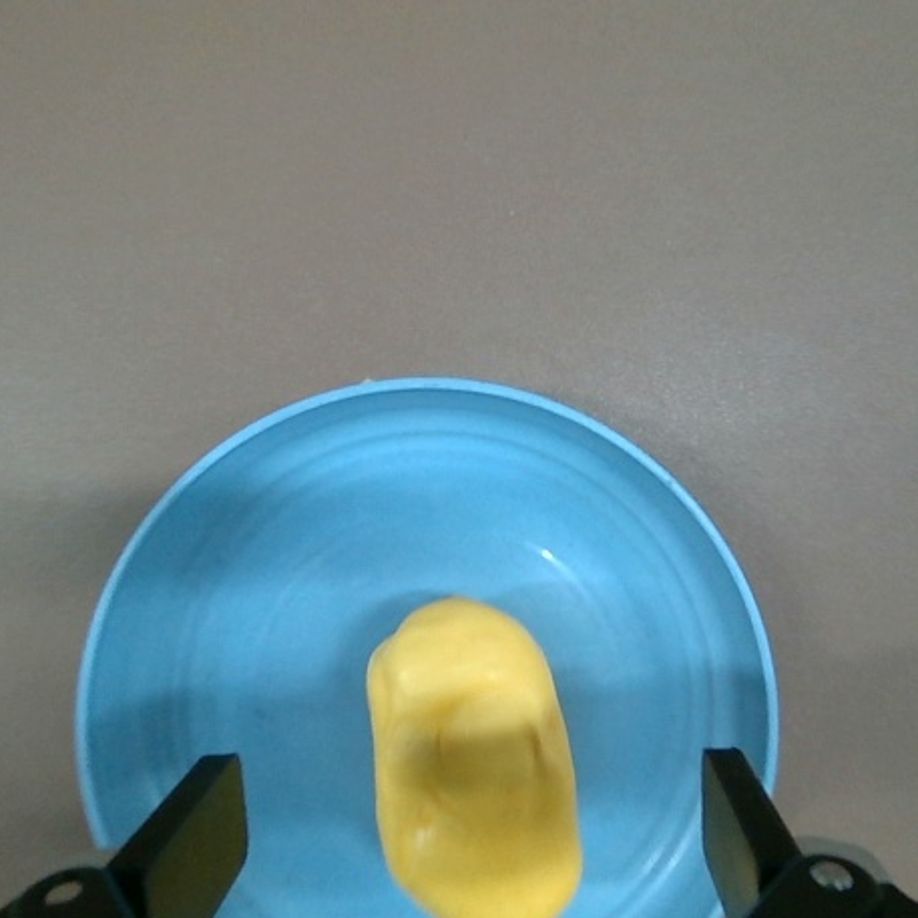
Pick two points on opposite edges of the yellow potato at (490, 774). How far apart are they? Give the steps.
Actual span ≈ 4.9 cm
Endpoints: (375, 784), (573, 767)
Span in pixels = √((573 − 375)² + (784 − 767)²) = 199 px
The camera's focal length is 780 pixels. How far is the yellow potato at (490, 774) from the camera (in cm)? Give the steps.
Depth = focal length × actual span / span in pixels = 780 × 4.9 / 199 = 19.2 cm
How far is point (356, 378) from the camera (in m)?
0.24
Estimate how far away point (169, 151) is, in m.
0.24
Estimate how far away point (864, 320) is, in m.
0.24
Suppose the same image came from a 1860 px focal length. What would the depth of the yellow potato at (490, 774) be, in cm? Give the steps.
Depth = focal length × actual span / span in pixels = 1860 × 4.9 / 199 = 45.8 cm
